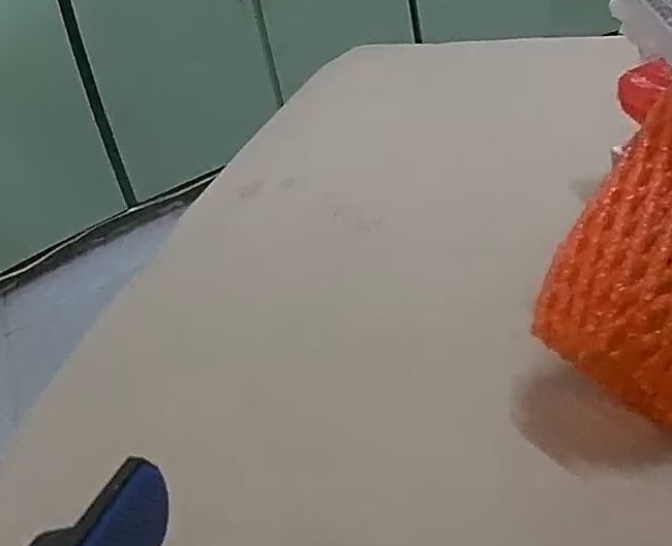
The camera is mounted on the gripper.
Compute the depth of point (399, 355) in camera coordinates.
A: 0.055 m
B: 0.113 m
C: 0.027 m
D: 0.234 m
D: 0.234 m

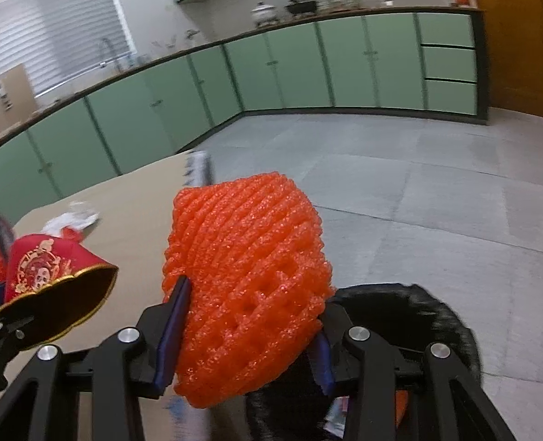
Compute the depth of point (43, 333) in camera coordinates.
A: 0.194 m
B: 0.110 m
B: 0.110 m

